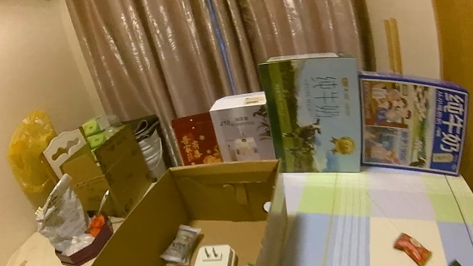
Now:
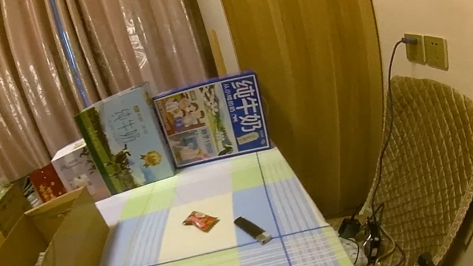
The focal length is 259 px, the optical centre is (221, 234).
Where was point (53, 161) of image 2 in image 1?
[212, 111]
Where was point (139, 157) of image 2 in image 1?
[330, 138]
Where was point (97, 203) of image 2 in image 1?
hidden
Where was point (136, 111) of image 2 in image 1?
[344, 84]
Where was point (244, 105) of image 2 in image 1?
[450, 121]
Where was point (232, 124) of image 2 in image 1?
[433, 137]
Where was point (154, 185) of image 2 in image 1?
[337, 177]
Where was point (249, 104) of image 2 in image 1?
[455, 123]
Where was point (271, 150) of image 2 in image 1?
[458, 178]
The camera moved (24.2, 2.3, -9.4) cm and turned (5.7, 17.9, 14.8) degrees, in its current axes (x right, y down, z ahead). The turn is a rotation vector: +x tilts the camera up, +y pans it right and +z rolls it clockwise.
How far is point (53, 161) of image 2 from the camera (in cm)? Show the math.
Match in image 1: (212, 111)
Lens distortion: too large to triangulate
Estimated depth ≈ 62.4 cm
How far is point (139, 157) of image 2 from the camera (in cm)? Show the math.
Match in image 1: (330, 138)
Lens distortion: too large to triangulate
Estimated depth ≈ 66.4 cm
